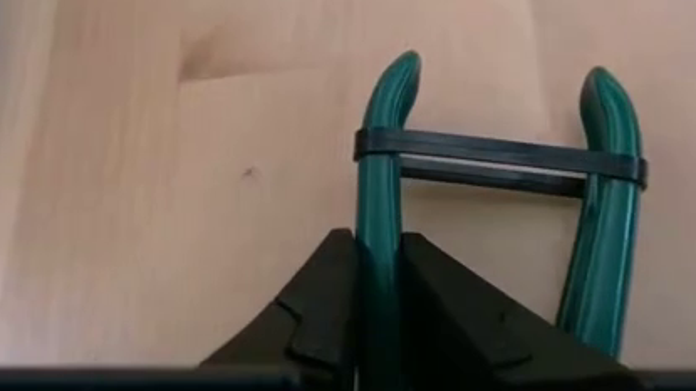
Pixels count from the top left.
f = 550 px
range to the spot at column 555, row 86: 12.4 centimetres
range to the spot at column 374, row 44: 13.7 centimetres
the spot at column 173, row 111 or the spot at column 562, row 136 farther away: the spot at column 173, row 111
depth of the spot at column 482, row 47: 13.1 centimetres
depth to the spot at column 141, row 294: 13.2 centimetres
